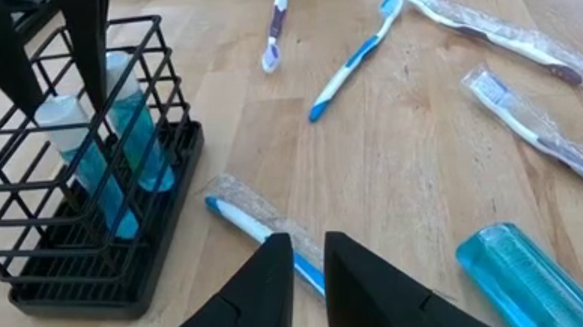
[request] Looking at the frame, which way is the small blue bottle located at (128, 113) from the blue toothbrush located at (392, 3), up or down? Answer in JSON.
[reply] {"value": "down"}
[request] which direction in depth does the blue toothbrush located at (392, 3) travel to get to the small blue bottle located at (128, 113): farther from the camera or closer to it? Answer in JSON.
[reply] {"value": "closer"}
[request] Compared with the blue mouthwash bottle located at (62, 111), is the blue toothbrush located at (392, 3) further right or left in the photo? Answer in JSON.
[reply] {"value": "right"}
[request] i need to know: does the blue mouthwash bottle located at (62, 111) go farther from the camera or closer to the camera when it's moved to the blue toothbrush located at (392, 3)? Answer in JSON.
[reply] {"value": "farther"}
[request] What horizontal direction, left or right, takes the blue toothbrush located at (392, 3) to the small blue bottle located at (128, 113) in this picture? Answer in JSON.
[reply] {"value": "left"}
